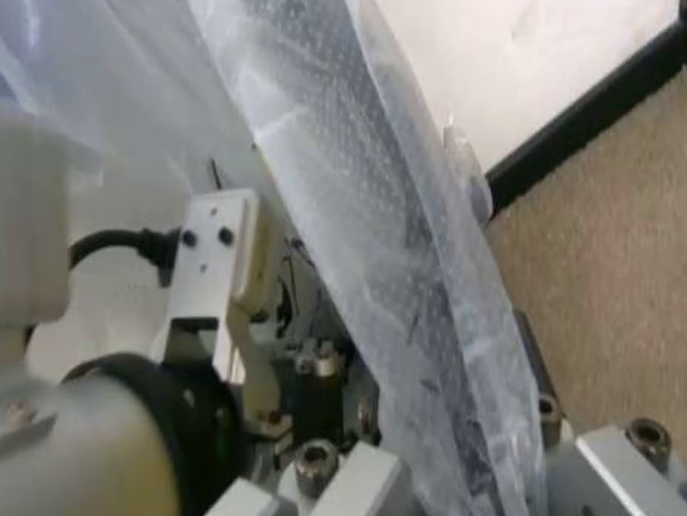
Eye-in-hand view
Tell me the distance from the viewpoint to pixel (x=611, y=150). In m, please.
0.533m.
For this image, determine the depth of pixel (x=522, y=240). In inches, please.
21.4in.
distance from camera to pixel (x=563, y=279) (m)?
0.502m.
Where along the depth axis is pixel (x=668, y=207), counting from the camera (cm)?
47.2cm.
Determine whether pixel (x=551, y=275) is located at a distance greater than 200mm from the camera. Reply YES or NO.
YES.
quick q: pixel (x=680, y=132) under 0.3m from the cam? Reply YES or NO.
NO.
